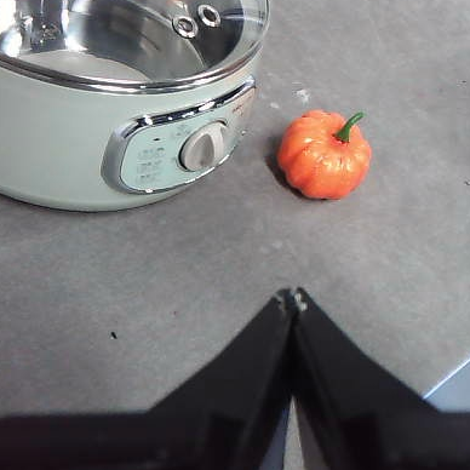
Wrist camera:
Query: I'd like to know the distance between the pot near [79, 43] and the lid near [68, 10]. Give it in inches. Return JSON.
Result: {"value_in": 1.3}
Query: What's the minimum gripper opening that fits around the pumpkin in inches? Return JSON.
Result: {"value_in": 3.3}
Query: What's the z-distance of the lid from the camera in inches? Return JSON.
Result: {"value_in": 18.0}
Query: Is the knob near [202, 152] farther from the camera than the pumpkin, or is it the other way around? Return JSON.
Result: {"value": "pumpkin"}
Query: How far does the pot lie from the point of view of this shot in inches? Return JSON.
Result: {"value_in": 19.1}
